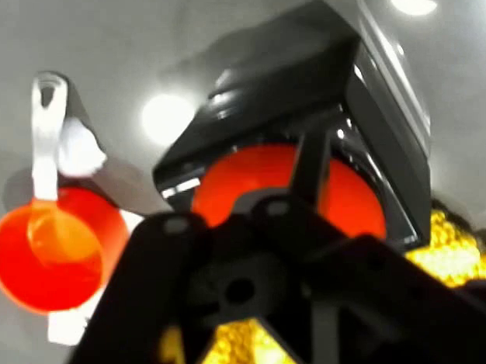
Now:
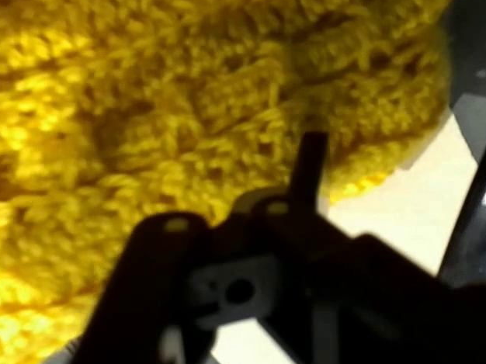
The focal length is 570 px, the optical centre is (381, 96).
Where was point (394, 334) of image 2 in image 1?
on the gripper
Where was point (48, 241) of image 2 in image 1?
out of view
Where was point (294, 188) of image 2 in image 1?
on the gripper
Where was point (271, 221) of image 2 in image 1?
on the gripper
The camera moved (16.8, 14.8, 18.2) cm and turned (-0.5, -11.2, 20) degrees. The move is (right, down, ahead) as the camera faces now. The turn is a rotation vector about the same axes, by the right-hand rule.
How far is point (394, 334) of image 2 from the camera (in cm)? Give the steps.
Match in image 1: it moves with the camera, so can't triangulate
Depth ≈ 7.9 cm
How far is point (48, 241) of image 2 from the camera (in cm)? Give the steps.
Match in image 1: out of view, so can't triangulate
Depth ≈ 14.5 cm
